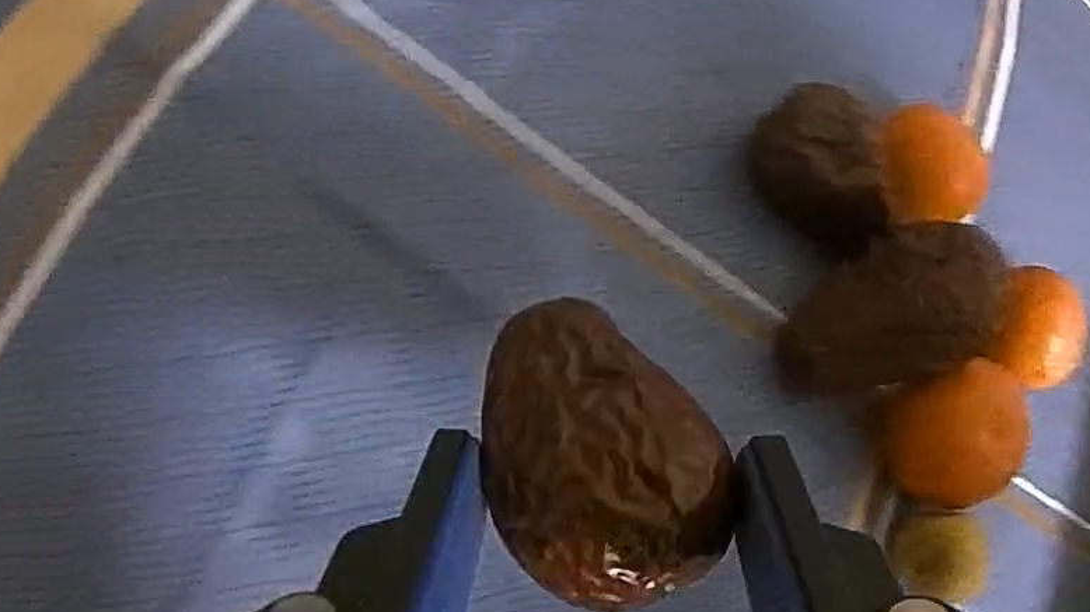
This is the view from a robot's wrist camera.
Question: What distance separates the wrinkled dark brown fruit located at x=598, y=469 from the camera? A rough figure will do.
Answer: 0.11 m.

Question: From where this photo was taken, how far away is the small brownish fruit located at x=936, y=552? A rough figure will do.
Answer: 0.19 m.

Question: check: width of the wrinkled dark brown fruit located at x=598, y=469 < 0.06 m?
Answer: Yes.

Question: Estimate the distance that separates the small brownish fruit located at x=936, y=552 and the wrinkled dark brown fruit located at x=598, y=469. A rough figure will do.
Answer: 0.13 m.

